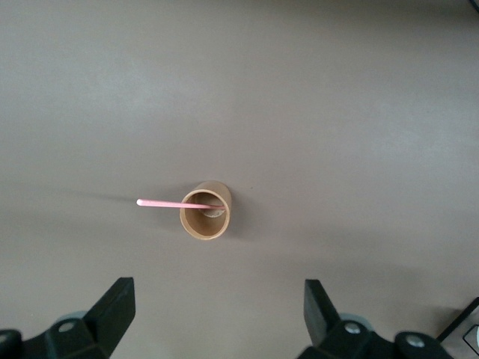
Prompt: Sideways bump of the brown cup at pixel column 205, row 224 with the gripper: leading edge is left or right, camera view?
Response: left

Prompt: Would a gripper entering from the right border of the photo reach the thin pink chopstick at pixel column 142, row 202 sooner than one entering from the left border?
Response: no

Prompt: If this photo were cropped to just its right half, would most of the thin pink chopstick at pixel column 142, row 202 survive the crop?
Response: no

